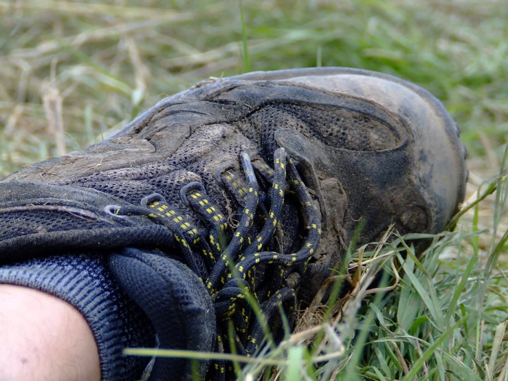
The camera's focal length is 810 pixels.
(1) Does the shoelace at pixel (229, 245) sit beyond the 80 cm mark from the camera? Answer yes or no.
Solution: no
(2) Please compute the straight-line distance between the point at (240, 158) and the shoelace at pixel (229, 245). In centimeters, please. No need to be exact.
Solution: approx. 7 cm
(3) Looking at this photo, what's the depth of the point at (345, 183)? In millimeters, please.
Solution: approx. 490 mm
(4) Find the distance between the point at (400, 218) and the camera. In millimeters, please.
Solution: approx. 498 mm
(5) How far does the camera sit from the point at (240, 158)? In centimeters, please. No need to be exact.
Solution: approx. 47 cm
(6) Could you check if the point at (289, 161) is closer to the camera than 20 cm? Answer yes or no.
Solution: no
